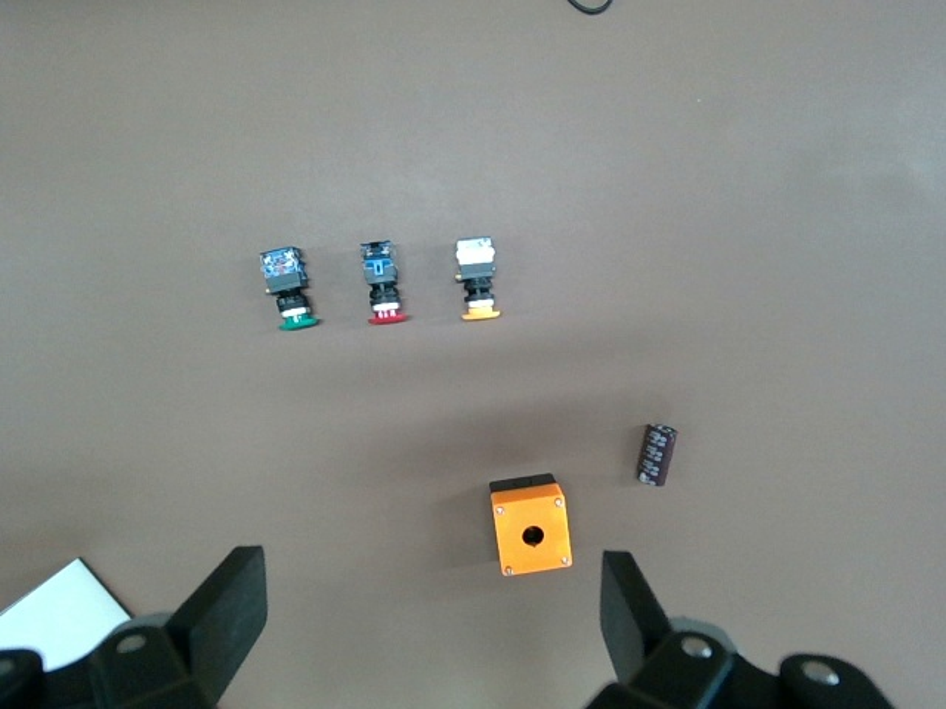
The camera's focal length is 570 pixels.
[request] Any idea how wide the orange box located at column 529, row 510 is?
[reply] 2.8 in wide.
